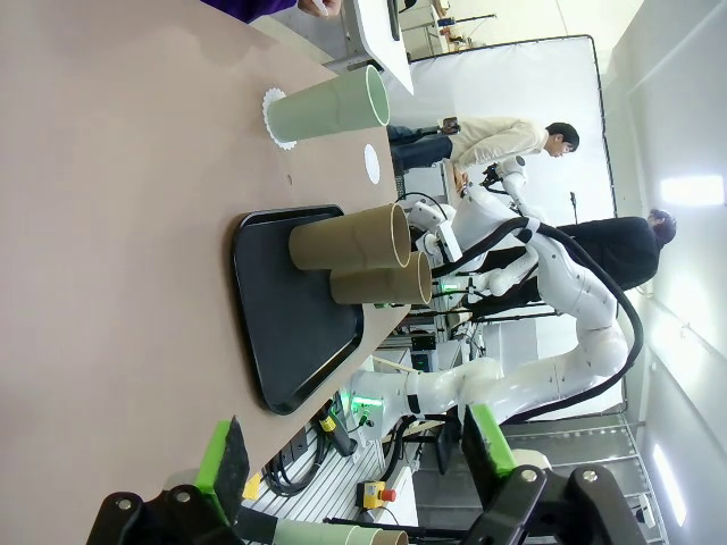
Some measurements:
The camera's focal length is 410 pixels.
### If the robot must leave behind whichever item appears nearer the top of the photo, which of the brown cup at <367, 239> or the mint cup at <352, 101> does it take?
The brown cup.

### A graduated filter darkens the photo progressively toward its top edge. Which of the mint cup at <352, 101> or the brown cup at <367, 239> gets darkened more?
The mint cup.

